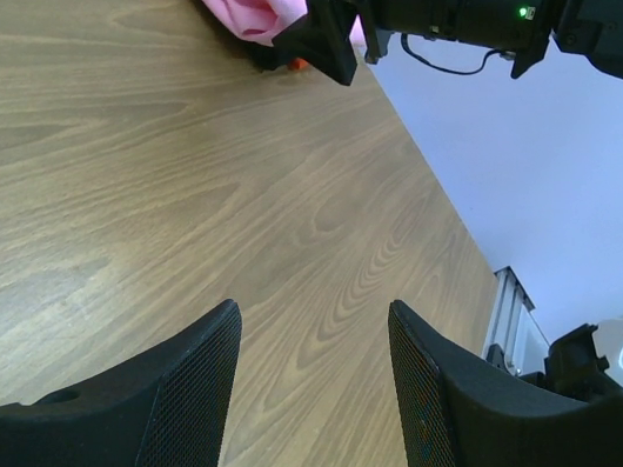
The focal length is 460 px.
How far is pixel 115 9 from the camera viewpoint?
0.353 meters

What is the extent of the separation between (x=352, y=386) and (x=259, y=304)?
10.6 centimetres

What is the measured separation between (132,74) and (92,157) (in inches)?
3.43

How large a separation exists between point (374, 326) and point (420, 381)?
1.085 feet

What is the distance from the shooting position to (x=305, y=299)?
1.206 feet

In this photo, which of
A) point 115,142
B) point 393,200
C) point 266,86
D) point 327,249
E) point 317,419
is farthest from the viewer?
point 393,200

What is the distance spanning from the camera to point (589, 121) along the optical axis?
64.0cm

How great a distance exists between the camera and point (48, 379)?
0.694ft

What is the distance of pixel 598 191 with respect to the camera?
26.41 inches

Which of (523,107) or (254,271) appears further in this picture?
(523,107)

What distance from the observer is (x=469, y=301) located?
0.620 meters

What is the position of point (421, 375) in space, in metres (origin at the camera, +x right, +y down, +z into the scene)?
(0.024, 0.031, 0.097)

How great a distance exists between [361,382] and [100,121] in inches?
10.67

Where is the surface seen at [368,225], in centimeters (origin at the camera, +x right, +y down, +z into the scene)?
(6.2, -0.9, 50.0)

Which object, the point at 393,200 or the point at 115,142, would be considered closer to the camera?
the point at 115,142

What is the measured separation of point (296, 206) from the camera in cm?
41.5

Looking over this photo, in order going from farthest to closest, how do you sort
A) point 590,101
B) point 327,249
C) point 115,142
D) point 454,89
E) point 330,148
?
point 454,89
point 590,101
point 330,148
point 327,249
point 115,142

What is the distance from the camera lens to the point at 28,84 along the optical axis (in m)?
0.273

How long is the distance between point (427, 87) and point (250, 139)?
0.410 meters

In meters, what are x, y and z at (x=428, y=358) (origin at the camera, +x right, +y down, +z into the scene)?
(0.024, 0.025, 0.092)

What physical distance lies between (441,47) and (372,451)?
0.579 meters

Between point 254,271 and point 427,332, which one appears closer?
point 427,332

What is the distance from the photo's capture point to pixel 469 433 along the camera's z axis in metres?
0.063
